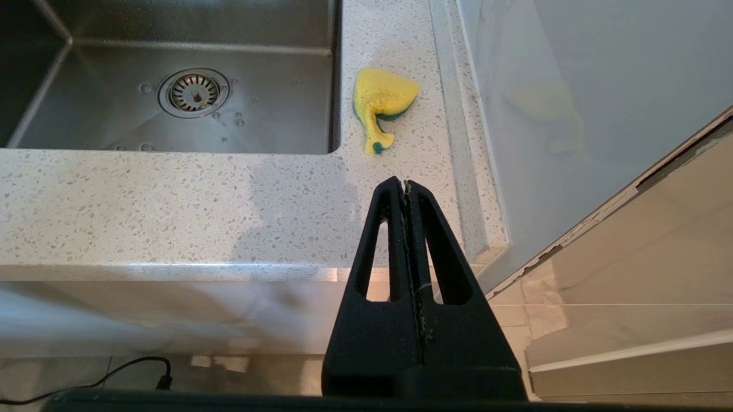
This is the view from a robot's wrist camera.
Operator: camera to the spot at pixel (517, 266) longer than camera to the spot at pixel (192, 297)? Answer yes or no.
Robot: no
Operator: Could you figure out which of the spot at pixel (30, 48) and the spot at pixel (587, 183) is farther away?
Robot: the spot at pixel (30, 48)
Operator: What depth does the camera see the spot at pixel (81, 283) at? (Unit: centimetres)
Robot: roughly 29.4 cm
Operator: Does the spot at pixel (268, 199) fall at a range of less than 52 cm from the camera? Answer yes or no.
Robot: yes
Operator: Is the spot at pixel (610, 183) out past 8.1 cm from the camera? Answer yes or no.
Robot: yes
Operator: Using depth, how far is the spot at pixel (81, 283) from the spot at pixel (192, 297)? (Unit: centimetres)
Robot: roughly 8.3 cm
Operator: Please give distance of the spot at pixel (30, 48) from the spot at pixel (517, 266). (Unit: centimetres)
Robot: roughly 75.8 cm
